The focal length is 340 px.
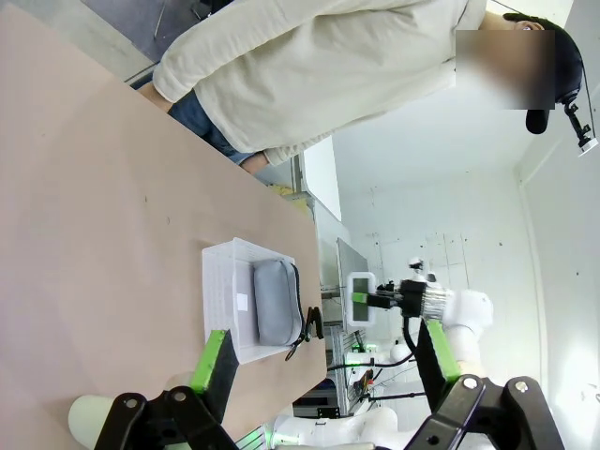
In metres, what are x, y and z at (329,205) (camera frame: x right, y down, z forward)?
(0.137, -0.115, 1.594)

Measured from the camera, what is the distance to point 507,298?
2.95 m

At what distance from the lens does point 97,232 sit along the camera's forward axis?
14.96 inches

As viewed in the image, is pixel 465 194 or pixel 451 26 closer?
pixel 451 26

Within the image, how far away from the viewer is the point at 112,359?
1.193ft

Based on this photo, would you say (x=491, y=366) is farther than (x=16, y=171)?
Yes

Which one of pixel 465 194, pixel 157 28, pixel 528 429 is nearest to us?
pixel 528 429

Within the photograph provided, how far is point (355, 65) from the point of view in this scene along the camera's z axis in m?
0.58

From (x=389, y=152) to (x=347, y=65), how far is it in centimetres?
260.3

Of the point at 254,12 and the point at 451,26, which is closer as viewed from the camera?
the point at 254,12

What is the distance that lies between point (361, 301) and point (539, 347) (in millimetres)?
3141

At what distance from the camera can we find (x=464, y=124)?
2.59 m

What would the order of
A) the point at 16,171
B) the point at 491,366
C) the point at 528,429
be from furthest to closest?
the point at 491,366 > the point at 16,171 > the point at 528,429

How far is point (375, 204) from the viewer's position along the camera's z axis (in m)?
3.63

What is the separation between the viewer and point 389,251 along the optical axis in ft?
11.42

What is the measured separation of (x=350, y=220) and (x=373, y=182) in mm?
493

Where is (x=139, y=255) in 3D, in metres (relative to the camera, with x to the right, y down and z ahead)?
(-0.230, 0.036, 0.447)

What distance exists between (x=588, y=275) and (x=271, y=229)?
2711 mm

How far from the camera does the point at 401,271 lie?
3404 millimetres

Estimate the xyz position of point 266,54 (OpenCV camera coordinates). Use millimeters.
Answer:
(-64, -331, 582)

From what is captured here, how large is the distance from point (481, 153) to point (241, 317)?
309.7 centimetres

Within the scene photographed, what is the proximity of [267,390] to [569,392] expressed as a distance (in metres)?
3.08

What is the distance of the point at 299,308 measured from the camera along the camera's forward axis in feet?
2.41
